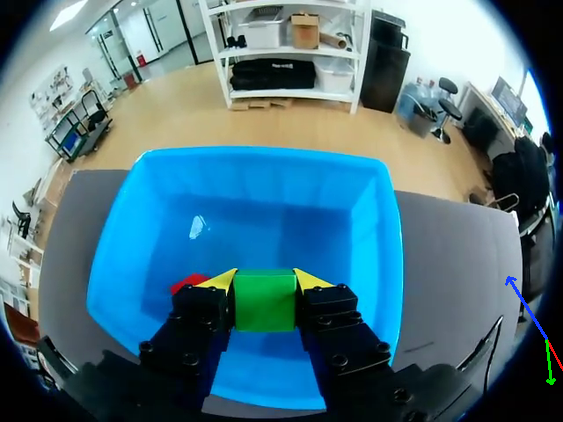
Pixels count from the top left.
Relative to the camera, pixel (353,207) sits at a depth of 17.1 centimetres.
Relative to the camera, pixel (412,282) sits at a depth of 13.8 centimetres.
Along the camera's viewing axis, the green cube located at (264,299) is 8.7 centimetres out.
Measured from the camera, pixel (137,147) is 142.4 centimetres away.
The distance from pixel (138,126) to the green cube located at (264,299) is 237.6 centimetres.
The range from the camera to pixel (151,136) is 147.3 centimetres.
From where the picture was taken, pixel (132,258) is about 14.3 centimetres away.
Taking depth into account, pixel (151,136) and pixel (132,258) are 185.2 centimetres apart.
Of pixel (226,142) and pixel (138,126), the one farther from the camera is pixel (138,126).
